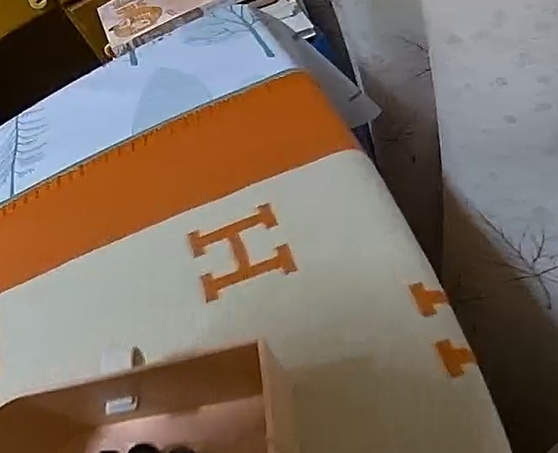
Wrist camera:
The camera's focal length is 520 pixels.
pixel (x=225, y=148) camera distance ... 0.30 meters.
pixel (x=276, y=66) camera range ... 0.33 meters.
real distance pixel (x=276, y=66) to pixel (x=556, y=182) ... 0.19 meters.
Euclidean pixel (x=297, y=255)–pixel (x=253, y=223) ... 0.03 meters.
